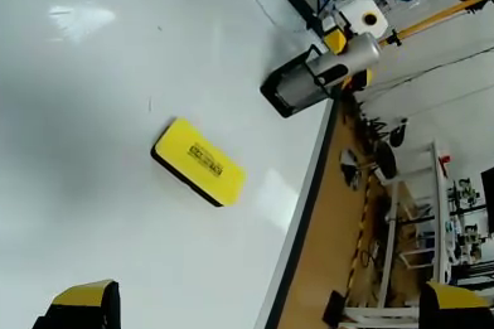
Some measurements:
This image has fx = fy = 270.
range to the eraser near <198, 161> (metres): 0.289
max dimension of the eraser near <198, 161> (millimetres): 116
